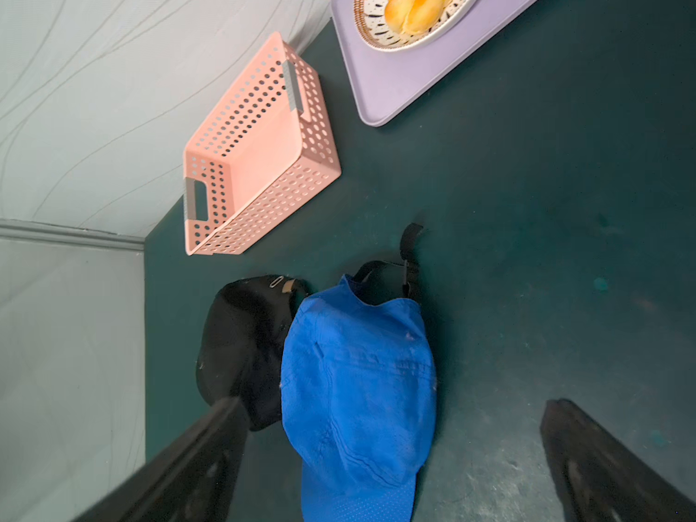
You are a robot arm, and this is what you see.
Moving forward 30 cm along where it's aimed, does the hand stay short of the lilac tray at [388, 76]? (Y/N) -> Y.
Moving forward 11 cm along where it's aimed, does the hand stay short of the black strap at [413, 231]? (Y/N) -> Y.
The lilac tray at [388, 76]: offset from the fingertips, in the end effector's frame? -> Left: 0.4 cm, up: 8.3 cm, forward: 39.4 cm.
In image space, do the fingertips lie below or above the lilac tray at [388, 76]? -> Below.
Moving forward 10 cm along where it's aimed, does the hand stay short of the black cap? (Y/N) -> Y.
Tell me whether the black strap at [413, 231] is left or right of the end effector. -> Right.
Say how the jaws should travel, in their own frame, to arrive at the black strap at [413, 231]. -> Right: 2.5 cm, down: 6.1 cm, forward: 25.8 cm.
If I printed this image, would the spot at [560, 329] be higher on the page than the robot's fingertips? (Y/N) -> Y.
